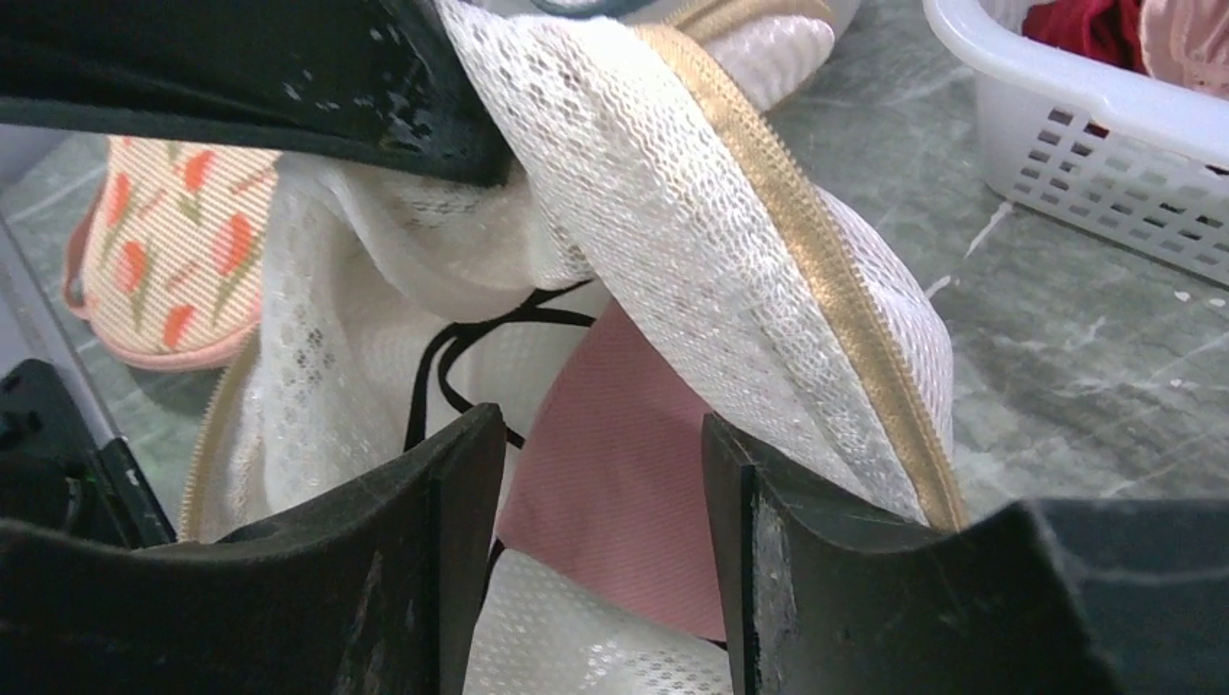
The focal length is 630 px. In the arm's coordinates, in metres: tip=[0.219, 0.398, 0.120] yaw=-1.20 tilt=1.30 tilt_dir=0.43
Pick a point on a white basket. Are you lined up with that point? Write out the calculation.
White basket: at (1132, 188)
Spot straight below the gripper: (678, 505)
Gap right in the picture ≈ 0.160 m
Gap up in the picture ≈ 0.084 m
Picture right, in the arm's axes = (cos(yaw), sin(yaw)) = (cos(-1.20), sin(-1.20)) = (0.362, -0.932)
Picture up, in the arm's axes = (-sin(yaw), cos(yaw)) = (0.932, 0.362)
Move = gap right · picture right + gap up · picture up = 0.160 · (0.362, -0.932) + 0.084 · (0.932, 0.362) = (0.136, -0.119) m
Target = tip + move = (0.219, 0.398) + (0.136, -0.119) = (0.355, 0.279) m
Distance to move = √(0.136² + (-0.119)²) = 0.181 m
Lined up (within 0.02 m)? 0.181 ≥ 0.02, so no
